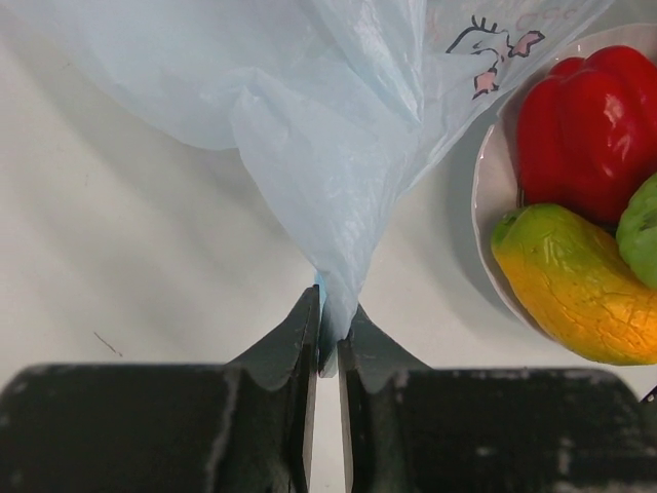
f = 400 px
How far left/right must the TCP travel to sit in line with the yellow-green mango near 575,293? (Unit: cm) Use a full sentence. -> Relative to the jaws, the side-to-side position of the yellow-green mango near 575,293 is 12.4 centimeters right.
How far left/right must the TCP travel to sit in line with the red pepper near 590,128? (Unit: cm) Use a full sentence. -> Relative to the jaws, the side-to-side position of the red pepper near 590,128 is 12.7 centimeters right.
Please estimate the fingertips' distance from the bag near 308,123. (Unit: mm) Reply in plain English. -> Straight-line range from the fingertips to the bag near 308,123: 64 millimeters.
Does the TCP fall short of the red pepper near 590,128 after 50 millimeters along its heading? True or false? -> True.
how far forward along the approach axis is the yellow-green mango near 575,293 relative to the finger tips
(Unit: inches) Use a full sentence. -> Only counting the approach direction, the yellow-green mango near 575,293 is forward of the fingertip plane by 1.1 inches.
